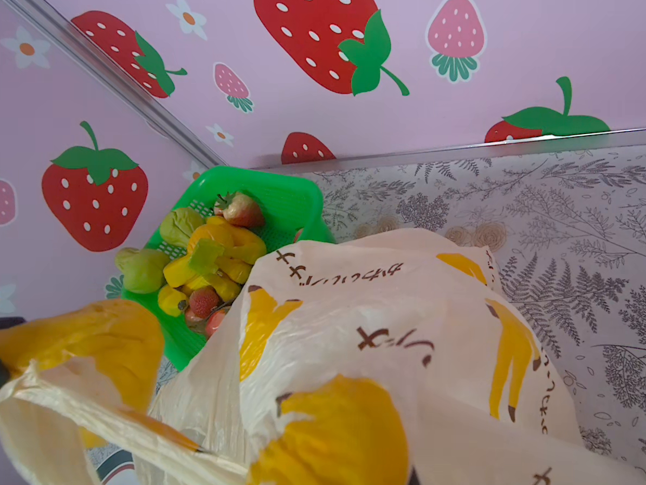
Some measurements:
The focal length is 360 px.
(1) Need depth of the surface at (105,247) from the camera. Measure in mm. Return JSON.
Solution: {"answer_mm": 786}
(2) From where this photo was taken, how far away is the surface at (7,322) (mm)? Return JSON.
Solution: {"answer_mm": 197}
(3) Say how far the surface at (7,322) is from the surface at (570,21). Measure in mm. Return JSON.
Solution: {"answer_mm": 465}
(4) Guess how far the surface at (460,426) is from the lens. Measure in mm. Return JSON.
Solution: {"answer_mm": 85}
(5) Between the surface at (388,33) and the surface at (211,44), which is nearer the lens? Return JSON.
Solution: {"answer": "surface at (388,33)"}
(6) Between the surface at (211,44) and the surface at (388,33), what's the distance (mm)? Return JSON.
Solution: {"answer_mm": 306}
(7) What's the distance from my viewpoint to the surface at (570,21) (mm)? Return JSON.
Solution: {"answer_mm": 312}
